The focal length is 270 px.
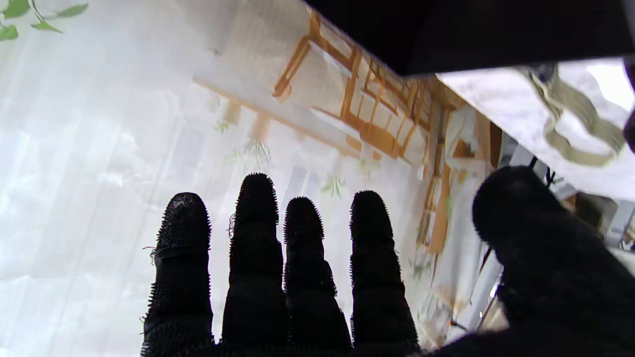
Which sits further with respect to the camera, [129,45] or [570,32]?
[129,45]

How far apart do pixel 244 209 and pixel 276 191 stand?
434 millimetres

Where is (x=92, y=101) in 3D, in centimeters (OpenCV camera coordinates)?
(-30.4, -11.2, 37.3)

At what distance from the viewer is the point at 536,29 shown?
5.88 inches

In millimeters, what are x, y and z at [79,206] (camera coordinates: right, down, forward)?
(-328, 34, 380)

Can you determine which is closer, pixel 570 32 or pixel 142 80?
pixel 570 32

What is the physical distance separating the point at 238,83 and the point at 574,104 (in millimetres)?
515

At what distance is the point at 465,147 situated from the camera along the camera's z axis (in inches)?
43.69

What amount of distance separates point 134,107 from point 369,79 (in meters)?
0.494

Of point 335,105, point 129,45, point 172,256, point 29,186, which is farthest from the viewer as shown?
point 335,105

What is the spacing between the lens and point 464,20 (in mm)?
188

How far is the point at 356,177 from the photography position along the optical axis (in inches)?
26.55

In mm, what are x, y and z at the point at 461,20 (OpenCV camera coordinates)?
(107, -115, 191)

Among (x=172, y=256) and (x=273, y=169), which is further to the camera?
(x=273, y=169)

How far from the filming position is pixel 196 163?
1.493ft

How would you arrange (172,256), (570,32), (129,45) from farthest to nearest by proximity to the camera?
(129,45), (570,32), (172,256)

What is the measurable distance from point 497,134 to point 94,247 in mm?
1543

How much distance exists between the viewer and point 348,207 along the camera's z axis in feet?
2.197

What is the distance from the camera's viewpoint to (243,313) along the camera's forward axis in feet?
0.280

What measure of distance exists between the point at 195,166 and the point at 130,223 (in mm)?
130

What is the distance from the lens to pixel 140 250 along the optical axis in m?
0.430

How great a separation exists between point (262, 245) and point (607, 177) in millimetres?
885

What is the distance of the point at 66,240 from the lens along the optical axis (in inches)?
14.80
